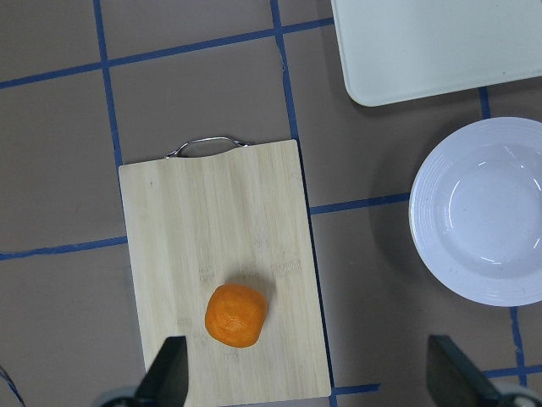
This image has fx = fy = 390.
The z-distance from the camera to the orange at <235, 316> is 44.5 cm.
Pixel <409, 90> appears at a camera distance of 49.7 cm.
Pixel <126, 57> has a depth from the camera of 53.3 cm.
